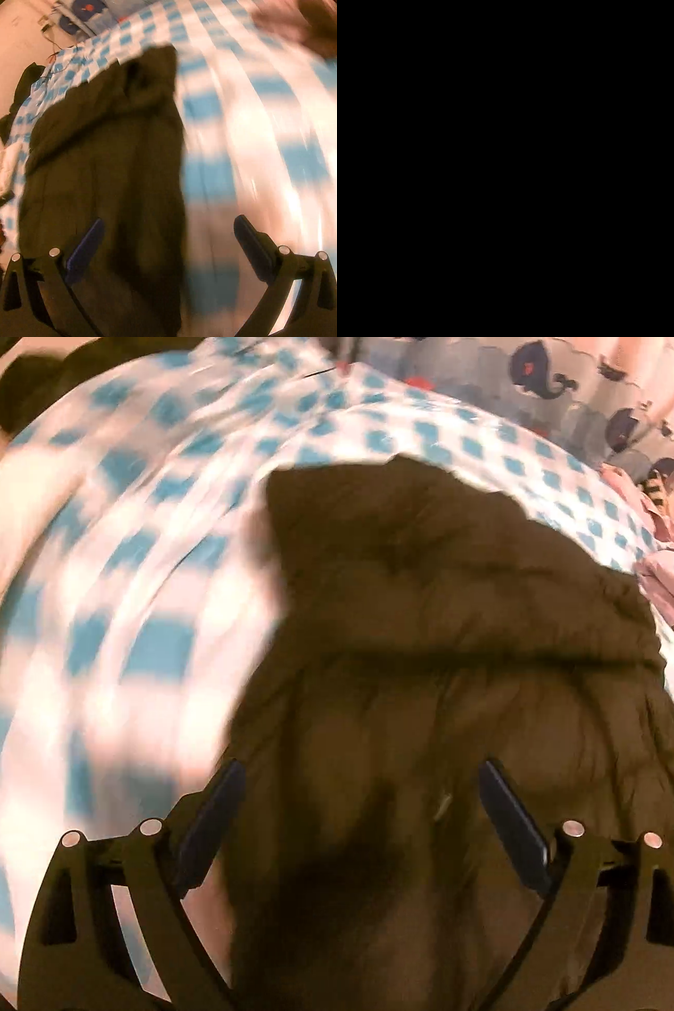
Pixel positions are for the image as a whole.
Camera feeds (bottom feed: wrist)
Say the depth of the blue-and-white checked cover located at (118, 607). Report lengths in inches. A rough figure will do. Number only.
8
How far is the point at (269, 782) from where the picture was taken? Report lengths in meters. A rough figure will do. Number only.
0.16
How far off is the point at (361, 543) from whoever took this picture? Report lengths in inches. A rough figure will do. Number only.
9
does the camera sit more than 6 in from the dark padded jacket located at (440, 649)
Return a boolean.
True
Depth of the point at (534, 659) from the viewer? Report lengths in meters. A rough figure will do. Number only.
0.22
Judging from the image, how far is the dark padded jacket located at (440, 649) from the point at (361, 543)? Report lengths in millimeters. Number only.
105
